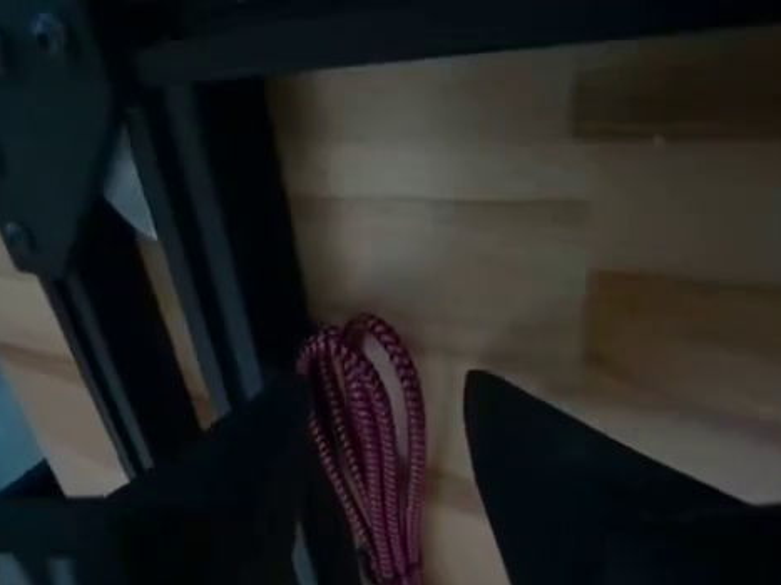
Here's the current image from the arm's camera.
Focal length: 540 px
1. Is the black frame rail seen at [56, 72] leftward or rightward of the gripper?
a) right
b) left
b) left
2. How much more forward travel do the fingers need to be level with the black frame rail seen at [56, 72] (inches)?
0.5 in.
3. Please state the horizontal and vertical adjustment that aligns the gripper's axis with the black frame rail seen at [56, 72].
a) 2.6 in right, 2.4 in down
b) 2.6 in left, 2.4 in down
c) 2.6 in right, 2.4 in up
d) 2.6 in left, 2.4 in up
d) 2.6 in left, 2.4 in up
